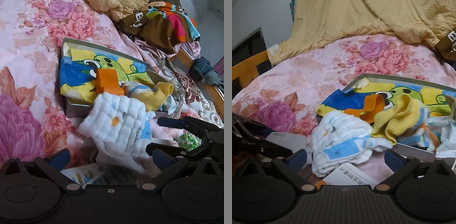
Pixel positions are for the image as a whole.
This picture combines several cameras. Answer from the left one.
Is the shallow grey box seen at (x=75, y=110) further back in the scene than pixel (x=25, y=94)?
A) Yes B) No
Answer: A)
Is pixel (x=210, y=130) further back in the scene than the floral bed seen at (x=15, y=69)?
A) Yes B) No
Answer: A)
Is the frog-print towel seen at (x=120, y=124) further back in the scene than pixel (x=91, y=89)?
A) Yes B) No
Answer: B)
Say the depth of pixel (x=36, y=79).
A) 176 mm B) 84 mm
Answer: A)
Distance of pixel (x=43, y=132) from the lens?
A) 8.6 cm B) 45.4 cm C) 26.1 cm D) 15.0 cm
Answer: D)
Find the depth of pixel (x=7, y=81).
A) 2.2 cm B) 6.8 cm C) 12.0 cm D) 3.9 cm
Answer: C)
